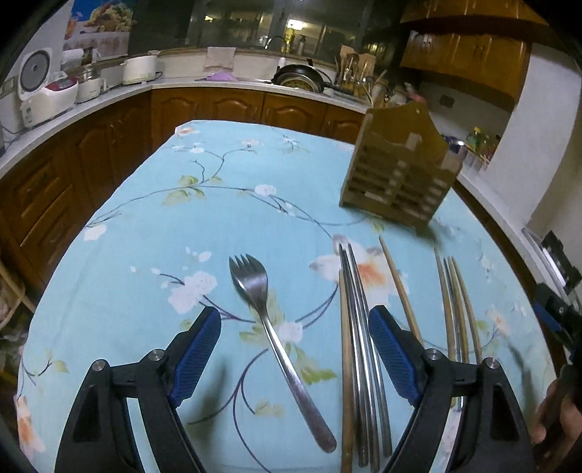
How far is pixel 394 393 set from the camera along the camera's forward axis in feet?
0.45

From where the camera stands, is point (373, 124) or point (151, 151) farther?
point (151, 151)

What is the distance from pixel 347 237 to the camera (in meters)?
0.27

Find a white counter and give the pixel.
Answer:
(119,89)

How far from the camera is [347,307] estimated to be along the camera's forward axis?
0.20 m

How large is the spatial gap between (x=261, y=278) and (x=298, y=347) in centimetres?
6.9

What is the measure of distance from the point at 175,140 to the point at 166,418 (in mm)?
483

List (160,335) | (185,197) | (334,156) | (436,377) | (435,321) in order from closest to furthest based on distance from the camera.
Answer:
(436,377) → (160,335) → (435,321) → (185,197) → (334,156)

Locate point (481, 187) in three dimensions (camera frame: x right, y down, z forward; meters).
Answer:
(0.686, -0.192, 0.588)

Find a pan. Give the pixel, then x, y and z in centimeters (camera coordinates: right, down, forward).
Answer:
(299,76), at (4.2, -92.6, 107.1)

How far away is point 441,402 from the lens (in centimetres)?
4.3

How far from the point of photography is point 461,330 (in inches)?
7.56

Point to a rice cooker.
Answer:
(42,85)

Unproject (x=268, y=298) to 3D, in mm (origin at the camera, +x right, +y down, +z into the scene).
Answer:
(-19, 52, 186)

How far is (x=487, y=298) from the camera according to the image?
9.49 inches

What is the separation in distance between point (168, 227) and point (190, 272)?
0.224 feet

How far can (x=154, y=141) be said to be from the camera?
116.5 centimetres

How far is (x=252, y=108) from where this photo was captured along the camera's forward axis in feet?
3.63

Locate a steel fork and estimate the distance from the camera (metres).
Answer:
(269, 329), 0.165 metres

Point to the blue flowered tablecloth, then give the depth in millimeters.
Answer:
(144, 232), 206 millimeters

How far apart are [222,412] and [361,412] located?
0.10 m

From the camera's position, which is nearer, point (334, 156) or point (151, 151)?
point (334, 156)
